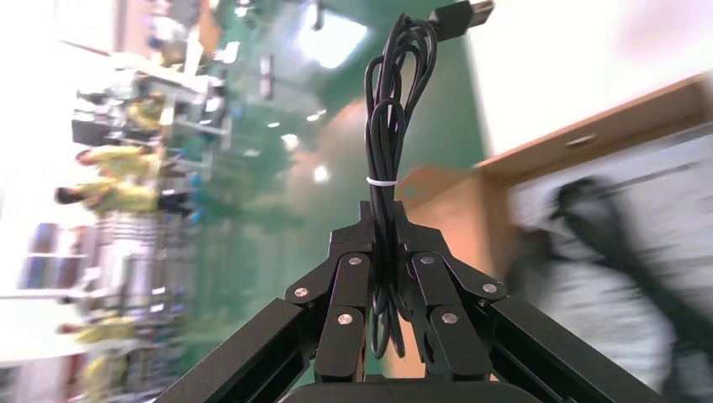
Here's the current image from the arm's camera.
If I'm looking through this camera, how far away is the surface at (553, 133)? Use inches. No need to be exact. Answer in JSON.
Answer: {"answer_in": 11}
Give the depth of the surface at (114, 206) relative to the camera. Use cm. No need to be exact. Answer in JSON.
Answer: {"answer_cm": 306}
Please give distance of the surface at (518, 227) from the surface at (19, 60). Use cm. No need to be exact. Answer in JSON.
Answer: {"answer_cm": 427}
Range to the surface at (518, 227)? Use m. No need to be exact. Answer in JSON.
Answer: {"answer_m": 0.37}
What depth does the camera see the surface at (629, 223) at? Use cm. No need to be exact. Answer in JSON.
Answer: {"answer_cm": 29}
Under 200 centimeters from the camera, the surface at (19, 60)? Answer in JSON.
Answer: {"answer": false}
